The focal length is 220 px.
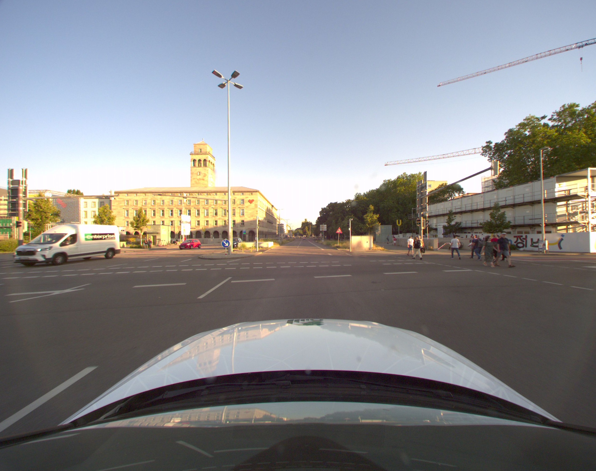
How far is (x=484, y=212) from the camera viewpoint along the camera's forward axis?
36.1 m

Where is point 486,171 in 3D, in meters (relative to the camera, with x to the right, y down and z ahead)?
(11.21, -3.77, 13.59)

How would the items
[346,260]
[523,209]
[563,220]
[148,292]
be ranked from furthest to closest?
1. [523,209]
2. [563,220]
3. [346,260]
4. [148,292]

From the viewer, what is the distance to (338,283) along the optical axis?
7544mm

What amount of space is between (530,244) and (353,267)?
97.6ft

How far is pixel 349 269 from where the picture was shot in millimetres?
10766

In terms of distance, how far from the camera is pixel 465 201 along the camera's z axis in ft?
132

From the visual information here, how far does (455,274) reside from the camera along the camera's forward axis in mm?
9203

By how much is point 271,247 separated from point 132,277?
1951cm

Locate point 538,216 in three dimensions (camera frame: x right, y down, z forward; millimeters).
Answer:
(29692, -2144, 28056)

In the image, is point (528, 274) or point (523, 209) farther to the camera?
point (523, 209)

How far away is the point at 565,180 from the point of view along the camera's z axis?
1031 inches

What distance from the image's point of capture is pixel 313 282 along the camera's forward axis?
25.1 feet

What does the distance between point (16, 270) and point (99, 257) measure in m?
4.10

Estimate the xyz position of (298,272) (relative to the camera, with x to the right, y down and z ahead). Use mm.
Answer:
(-175, 1713, 10213)

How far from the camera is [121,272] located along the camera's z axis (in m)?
10.9

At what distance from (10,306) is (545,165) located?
57878 mm

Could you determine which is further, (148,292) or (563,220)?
(563,220)

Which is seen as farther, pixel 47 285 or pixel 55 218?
pixel 55 218

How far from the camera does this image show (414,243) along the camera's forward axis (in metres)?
16.2

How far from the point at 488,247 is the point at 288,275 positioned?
10.9 m

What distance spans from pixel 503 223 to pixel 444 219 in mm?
17393

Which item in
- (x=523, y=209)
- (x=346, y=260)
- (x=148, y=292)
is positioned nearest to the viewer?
(x=148, y=292)
